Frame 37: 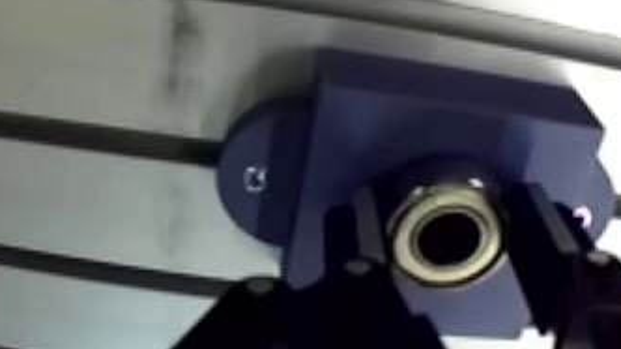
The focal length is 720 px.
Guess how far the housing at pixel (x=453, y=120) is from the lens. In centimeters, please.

17.3

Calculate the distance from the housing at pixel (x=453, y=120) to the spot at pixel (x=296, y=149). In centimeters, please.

4.3

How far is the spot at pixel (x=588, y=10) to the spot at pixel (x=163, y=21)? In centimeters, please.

11.4

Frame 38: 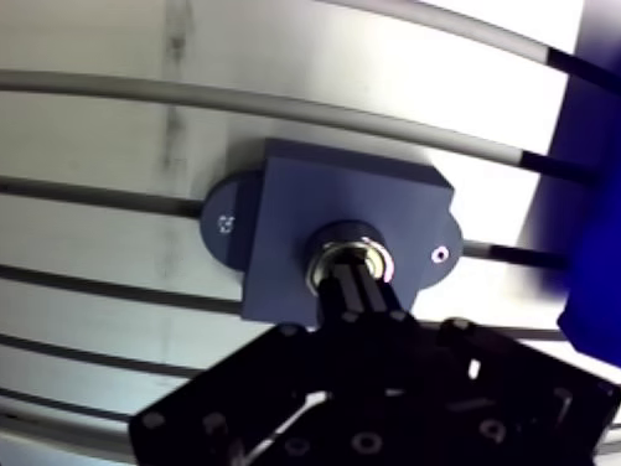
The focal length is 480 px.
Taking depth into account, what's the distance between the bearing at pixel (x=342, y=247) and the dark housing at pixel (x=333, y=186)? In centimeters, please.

2.3

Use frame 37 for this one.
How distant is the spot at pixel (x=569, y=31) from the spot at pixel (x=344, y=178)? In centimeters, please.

7.7

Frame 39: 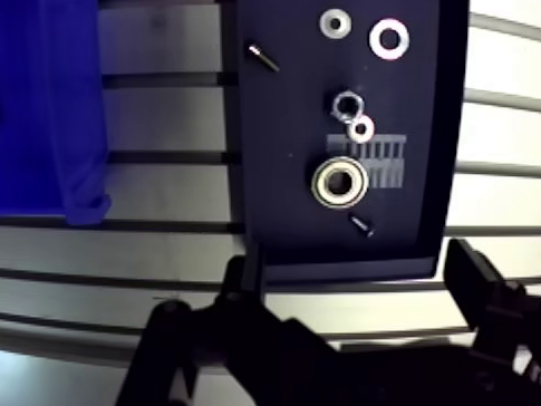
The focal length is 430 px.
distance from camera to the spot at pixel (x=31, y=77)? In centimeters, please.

23.7

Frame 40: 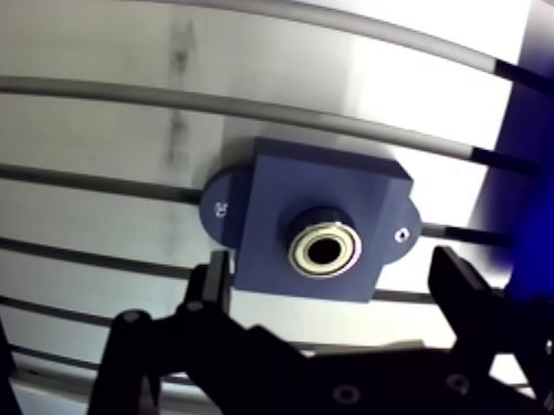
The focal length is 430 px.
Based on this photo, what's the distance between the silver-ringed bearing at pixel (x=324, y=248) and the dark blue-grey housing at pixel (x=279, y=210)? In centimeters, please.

2.9

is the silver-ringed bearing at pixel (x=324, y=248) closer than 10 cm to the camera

no

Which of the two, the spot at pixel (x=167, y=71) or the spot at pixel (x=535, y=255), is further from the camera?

spot at pixel (x=535, y=255)

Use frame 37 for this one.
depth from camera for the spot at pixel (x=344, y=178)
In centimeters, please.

18.1

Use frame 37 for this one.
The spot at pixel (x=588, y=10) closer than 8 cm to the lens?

no

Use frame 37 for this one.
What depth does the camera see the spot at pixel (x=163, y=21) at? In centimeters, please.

18.2

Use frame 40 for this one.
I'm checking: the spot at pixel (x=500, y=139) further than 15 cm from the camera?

yes

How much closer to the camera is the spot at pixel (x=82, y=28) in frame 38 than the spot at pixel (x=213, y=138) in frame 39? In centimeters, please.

10.2

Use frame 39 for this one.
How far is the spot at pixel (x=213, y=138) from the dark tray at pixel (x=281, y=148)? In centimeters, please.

4.2

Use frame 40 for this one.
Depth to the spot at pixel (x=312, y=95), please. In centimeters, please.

19.4

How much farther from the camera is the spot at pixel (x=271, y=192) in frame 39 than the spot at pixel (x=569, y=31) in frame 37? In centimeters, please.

7.9

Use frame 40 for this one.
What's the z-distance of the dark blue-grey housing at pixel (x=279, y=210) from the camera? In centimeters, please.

19.5

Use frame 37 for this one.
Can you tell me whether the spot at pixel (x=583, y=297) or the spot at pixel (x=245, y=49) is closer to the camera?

spot at pixel (x=583, y=297)

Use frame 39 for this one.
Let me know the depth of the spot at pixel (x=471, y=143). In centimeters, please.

26.3

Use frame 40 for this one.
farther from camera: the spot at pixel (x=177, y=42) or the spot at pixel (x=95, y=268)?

spot at pixel (x=95, y=268)

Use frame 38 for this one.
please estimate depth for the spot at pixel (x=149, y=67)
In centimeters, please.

17.0

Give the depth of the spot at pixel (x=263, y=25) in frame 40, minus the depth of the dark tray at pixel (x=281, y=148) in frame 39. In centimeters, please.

-8.0

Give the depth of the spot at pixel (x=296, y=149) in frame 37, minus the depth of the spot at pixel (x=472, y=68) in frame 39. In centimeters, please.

-5.1

